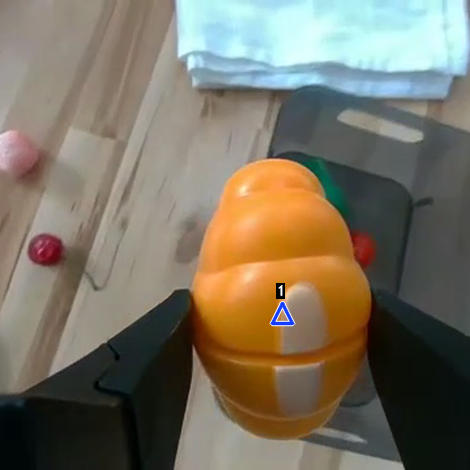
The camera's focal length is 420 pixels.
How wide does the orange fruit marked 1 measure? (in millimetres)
39 mm.
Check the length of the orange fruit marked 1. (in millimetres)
67 mm.
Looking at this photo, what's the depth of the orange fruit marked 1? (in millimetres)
87 mm.
